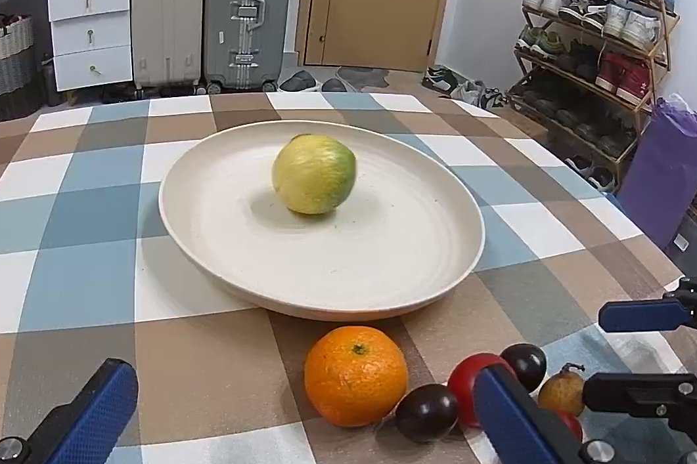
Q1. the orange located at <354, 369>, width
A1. about 3.9 cm

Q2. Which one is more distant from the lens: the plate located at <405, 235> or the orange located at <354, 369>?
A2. the plate

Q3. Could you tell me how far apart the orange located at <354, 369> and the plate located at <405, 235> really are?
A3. about 13.3 cm

